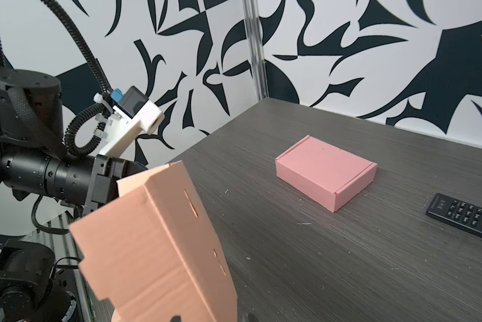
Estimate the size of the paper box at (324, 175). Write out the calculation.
Physical size ≈ 16.6 cm
Edge pixels: (278, 156), (361, 190)
Size in the image = √((361 - 278)² + (190 - 156)²) = 90 px
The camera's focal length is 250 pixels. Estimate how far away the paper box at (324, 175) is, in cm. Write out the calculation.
Distance from the camera = focal length × physical size / size in the image = 250 × 16.6 / 90 = 46.1 cm
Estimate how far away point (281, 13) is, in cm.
71.0
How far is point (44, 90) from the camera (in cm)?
24.7
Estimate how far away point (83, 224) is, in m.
0.099
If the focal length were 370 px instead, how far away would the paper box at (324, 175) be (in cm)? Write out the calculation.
Distance from the camera = focal length × physical size / size in the image = 370 × 16.6 / 90 = 68.2 cm
